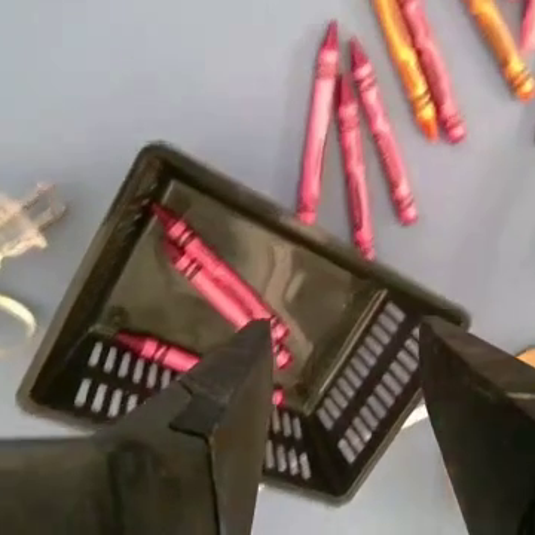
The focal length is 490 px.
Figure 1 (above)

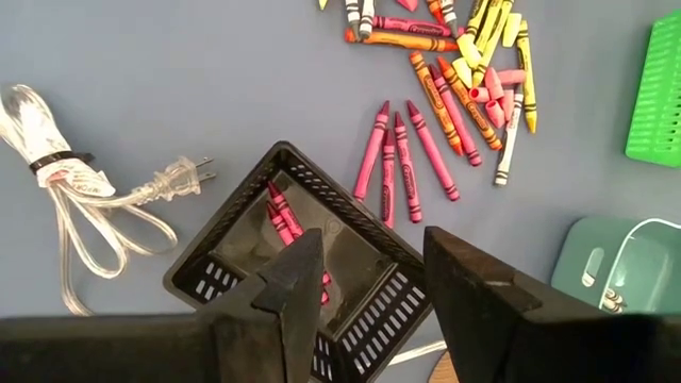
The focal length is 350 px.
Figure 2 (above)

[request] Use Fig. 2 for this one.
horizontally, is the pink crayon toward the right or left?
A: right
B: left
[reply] A: right
